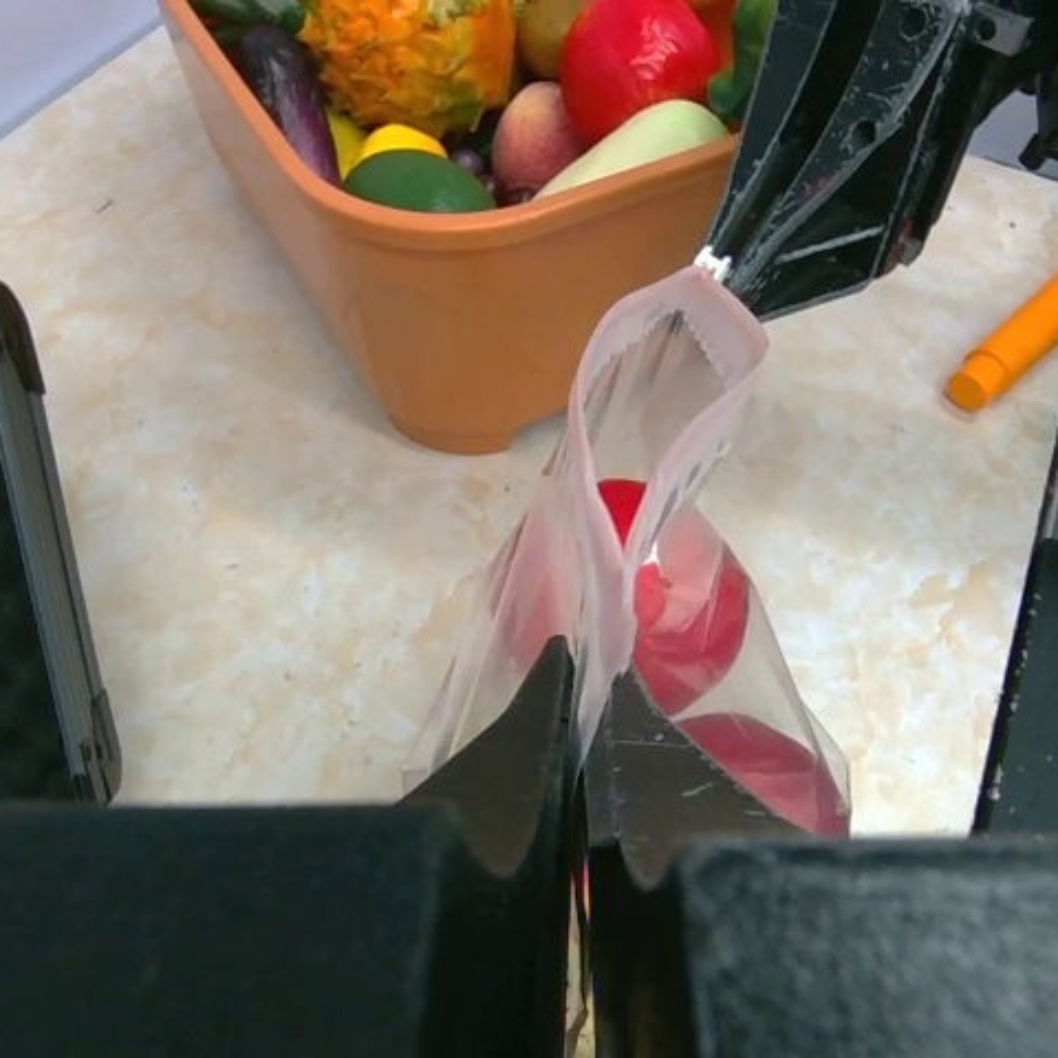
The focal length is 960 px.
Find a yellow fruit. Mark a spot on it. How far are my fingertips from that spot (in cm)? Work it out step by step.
Where the fingertips would meet: pixel (583, 653), depth: about 14.9 cm
Yellow fruit: pixel (415, 56), depth: about 46.3 cm
Ahead = object depth - fingertip depth = 46.3 - 14.9 = 31.4 cm
Right of the fingertips: about -8.2 cm
Down from the fingertips: about -25.1 cm
Straight-line distance = sqrt(ahead^2 + right^2 + down^2) = sqrt(31.4^2 + (-8.2)^2 + (-25.1)^2) = 41.0 cm
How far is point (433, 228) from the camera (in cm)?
35.7
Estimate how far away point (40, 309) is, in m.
0.555
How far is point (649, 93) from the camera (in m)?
0.439
